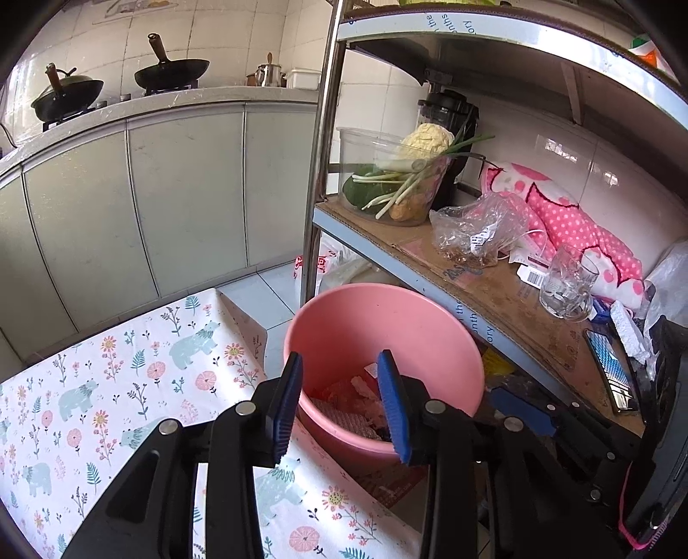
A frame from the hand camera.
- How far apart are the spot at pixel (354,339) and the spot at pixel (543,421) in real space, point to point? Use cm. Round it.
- The straight-line distance between the spot at pixel (354,339) and the spot at pixel (543,421) is 30 cm.
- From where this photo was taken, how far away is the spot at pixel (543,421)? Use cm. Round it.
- The spot at pixel (543,421) lies at roughly 12 cm from the camera.
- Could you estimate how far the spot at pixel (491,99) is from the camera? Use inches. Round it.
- From the lens, the spot at pixel (491,99) is about 18 in away.
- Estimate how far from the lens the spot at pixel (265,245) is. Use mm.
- The distance from the camera to the spot at pixel (265,245) is 1069 mm.
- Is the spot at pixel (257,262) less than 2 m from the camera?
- yes
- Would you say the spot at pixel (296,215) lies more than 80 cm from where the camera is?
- yes
